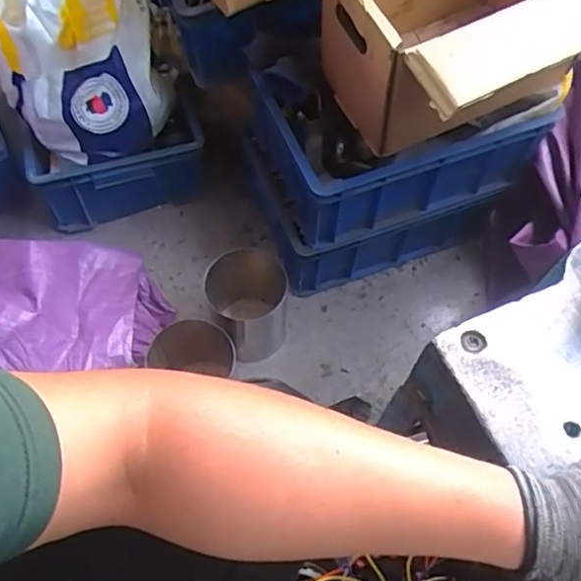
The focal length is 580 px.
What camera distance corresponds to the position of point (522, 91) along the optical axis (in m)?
0.822

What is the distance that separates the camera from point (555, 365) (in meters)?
0.485

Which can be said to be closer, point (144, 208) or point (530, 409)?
point (530, 409)

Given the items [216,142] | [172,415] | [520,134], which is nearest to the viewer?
[172,415]

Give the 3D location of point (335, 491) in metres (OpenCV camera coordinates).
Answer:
(0.026, 0.118, 0.336)

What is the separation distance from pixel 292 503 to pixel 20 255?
0.652 m

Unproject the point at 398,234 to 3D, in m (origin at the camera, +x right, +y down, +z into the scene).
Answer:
(0.176, -0.090, 0.938)

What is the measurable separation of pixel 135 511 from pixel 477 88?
509 millimetres

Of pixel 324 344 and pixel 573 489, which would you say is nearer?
pixel 573 489

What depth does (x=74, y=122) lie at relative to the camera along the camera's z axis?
35.36 inches

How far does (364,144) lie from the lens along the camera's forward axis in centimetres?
91.6

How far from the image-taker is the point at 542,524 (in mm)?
337

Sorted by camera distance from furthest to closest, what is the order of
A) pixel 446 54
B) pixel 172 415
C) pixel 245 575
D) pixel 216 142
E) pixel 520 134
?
1. pixel 216 142
2. pixel 520 134
3. pixel 446 54
4. pixel 245 575
5. pixel 172 415

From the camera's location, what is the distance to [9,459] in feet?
0.895

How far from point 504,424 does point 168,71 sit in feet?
2.790

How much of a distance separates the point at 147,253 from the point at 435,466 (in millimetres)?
779

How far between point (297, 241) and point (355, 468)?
0.608 m

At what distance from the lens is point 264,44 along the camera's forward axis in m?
0.860

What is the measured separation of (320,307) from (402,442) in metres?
0.617

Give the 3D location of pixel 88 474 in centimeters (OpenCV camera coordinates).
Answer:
(-10.7, 9.8, 30.5)

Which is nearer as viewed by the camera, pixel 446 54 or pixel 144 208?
pixel 446 54

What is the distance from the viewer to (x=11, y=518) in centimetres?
27.5

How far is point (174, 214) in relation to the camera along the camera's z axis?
1095 millimetres
